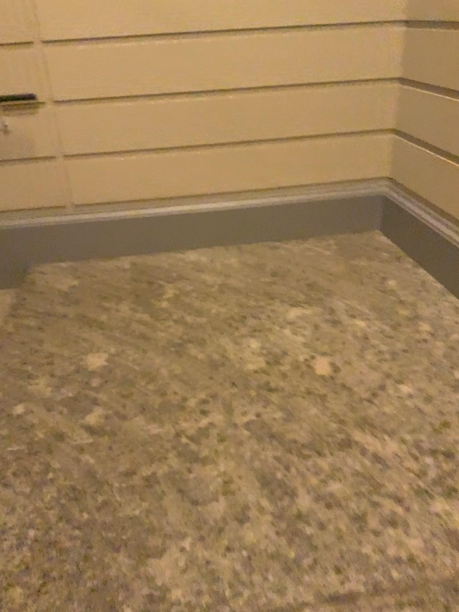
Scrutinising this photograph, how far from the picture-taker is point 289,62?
9.87ft

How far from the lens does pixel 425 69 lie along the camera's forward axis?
2711 millimetres

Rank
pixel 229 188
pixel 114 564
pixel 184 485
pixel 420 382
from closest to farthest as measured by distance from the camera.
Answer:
pixel 114 564
pixel 184 485
pixel 420 382
pixel 229 188

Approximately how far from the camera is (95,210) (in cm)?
320

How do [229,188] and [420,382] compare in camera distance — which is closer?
[420,382]

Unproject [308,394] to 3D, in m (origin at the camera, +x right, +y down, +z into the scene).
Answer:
(0.32, 0.38, 2.02)

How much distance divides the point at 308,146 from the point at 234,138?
48 centimetres

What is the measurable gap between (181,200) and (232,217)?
1.12ft

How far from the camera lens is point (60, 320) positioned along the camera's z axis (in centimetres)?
260

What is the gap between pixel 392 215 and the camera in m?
3.22

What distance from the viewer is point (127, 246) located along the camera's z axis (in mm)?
3291

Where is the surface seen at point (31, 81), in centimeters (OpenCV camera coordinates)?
(-110, -121, 284)

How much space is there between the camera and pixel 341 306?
261 centimetres

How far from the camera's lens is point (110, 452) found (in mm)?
1790

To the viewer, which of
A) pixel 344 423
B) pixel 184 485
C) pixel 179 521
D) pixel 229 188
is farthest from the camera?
pixel 229 188

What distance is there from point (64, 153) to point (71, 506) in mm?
2143

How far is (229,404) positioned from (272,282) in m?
1.05

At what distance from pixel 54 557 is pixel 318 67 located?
2.84 metres

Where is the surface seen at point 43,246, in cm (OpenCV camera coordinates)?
(-116, -33, 321)

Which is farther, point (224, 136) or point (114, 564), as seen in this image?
point (224, 136)

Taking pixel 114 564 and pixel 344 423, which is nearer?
pixel 114 564

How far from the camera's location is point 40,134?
297 cm

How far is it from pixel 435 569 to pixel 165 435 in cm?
95
